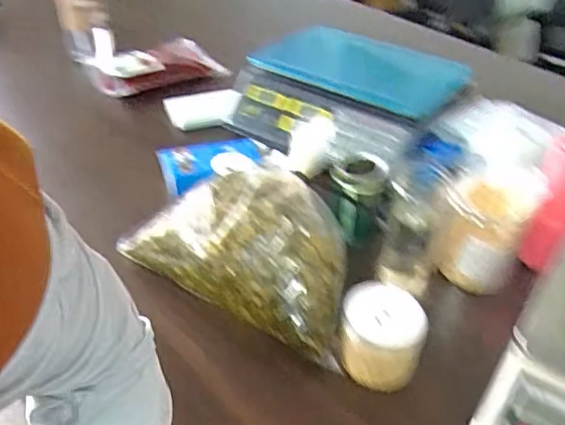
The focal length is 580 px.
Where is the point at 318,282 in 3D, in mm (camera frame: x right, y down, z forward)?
(40, 78, 644)

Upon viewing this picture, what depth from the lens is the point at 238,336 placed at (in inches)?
26.18

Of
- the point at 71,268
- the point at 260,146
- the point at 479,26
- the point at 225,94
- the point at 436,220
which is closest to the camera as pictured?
the point at 71,268

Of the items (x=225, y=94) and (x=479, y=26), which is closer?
(x=225, y=94)

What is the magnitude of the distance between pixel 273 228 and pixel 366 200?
0.597 ft

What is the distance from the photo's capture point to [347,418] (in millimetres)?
606

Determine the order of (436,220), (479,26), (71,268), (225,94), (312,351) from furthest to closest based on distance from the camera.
(479,26), (225,94), (436,220), (312,351), (71,268)

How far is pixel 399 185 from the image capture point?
646 mm

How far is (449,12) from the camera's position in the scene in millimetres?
1978

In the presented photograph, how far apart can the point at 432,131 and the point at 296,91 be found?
0.829 ft

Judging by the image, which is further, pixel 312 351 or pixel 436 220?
pixel 436 220

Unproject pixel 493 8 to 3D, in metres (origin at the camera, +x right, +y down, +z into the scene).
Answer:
(0.729, -0.705, 2.006)

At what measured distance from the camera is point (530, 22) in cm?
182.5

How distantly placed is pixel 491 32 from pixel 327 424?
1.874 metres

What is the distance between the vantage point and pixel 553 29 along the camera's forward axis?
1.809 m

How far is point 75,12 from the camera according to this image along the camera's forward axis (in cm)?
125.9

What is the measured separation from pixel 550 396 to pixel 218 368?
345mm

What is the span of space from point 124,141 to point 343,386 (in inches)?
30.00

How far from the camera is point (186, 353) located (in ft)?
2.263

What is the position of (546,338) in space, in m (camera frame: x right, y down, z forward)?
(0.259, 0.124, 0.569)

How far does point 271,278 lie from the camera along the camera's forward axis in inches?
24.72

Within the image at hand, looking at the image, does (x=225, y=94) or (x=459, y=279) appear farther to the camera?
(x=225, y=94)

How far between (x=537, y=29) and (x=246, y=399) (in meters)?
1.670
